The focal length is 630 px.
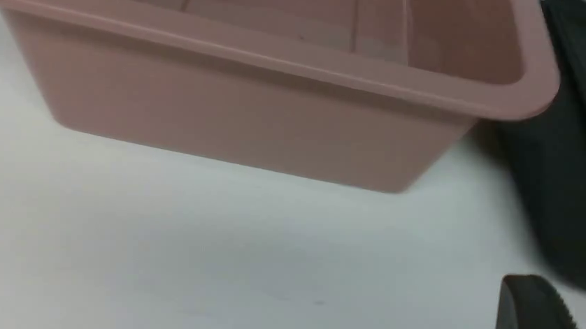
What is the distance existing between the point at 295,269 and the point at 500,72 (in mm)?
117

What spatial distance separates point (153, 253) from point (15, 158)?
0.07m

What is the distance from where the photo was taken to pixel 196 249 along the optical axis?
25.3cm

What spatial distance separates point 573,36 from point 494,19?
183mm

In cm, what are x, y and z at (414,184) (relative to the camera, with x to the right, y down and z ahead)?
(5.9, 1.0, 30.4)

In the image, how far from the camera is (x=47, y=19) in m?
0.21

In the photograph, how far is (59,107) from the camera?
26.5 centimetres

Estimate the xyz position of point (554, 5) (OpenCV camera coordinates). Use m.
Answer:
(0.191, -0.117, 0.450)

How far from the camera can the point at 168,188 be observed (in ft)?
0.89

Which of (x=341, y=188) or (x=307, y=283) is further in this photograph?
(x=341, y=188)

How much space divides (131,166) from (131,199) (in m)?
0.02

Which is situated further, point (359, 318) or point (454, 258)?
point (454, 258)

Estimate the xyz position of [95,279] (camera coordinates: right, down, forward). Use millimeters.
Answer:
(-70, 41, 235)

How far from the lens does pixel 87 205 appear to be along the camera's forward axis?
0.842ft

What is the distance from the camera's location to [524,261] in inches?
11.30

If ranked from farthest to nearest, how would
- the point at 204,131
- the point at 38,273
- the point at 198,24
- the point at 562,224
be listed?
the point at 562,224, the point at 204,131, the point at 38,273, the point at 198,24

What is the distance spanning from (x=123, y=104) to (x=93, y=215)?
0.04 metres

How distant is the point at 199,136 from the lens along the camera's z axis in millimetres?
270

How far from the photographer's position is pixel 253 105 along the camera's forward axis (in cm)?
24.4

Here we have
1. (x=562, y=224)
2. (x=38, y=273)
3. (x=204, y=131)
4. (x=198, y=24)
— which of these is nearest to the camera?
(x=198, y=24)

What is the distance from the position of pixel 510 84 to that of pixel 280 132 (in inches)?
3.63

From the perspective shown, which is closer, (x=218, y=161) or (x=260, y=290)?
(x=260, y=290)

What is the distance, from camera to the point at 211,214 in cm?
26.6
